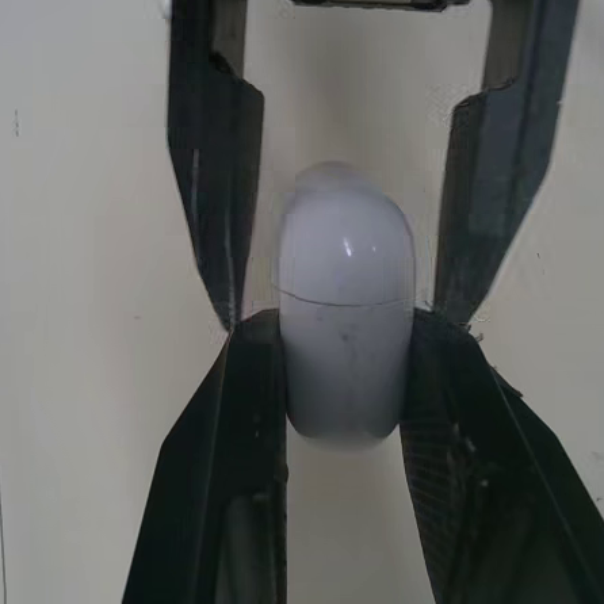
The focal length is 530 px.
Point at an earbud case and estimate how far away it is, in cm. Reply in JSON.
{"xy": [346, 281], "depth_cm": 7.3}
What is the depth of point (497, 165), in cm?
9.0
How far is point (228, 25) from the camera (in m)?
0.104
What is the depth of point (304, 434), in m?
0.083
